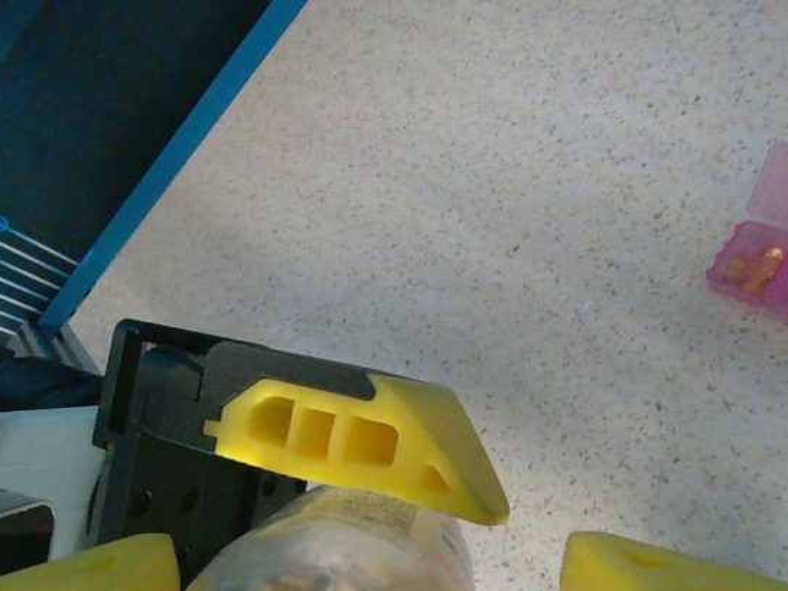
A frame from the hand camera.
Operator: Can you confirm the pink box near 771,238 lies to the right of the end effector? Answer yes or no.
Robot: Yes
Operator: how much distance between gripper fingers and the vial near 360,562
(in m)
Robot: 0.008 metres
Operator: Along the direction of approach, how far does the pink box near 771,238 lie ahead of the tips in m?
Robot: 0.211 metres
